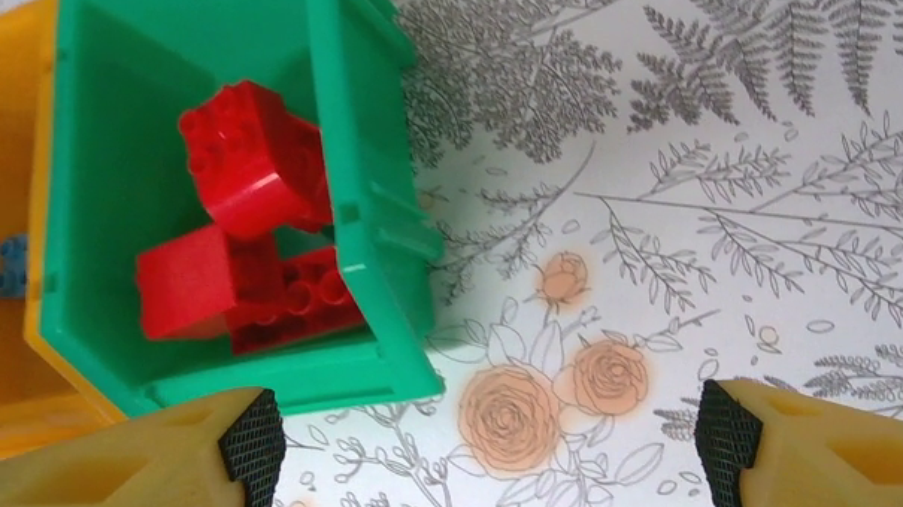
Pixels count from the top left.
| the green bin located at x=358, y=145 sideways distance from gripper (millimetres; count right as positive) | -38 |
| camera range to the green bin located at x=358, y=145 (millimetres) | 180 |
